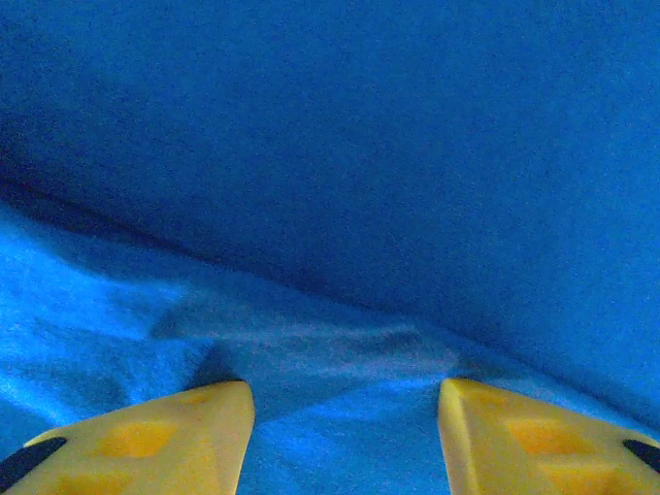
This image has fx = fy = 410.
closer: the surface at x=434, y=63 or the surface at x=407, y=388: The surface at x=434, y=63
farther from lens, the surface at x=173, y=452 or the surface at x=392, y=450: The surface at x=392, y=450
estimated depth of the surface at x=369, y=328: 83 mm
viewer distance to the surface at x=165, y=376: 87 mm
the surface at x=358, y=188 range from camera: 71 mm
distance between the surface at x=173, y=452 and the surface at x=165, y=376: 29 mm
